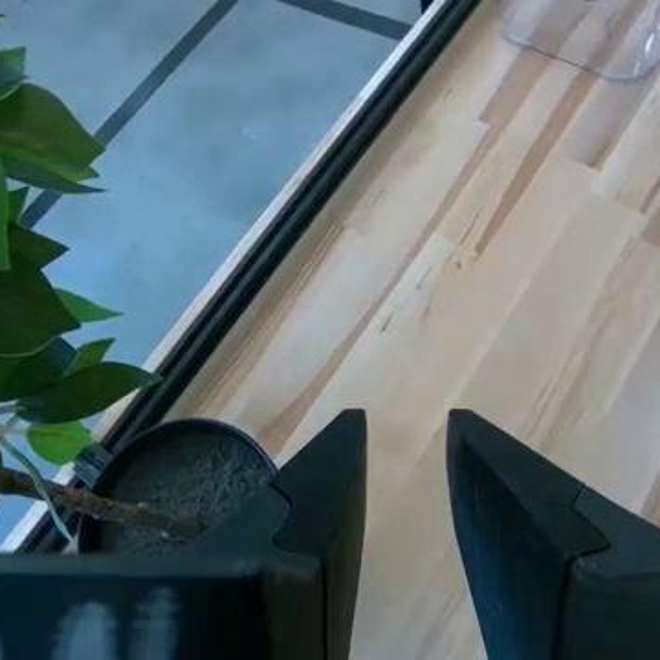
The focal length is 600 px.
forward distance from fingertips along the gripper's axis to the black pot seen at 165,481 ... 20.5 centimetres
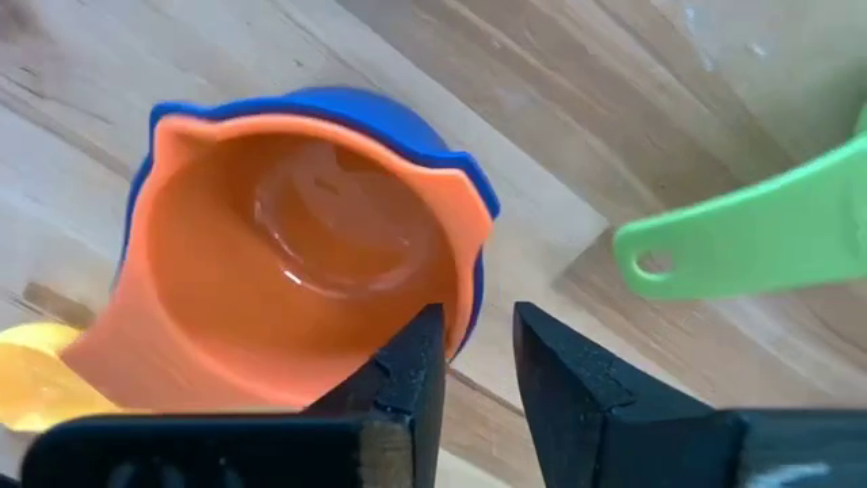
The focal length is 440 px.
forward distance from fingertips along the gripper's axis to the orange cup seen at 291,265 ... 3.5 centimetres
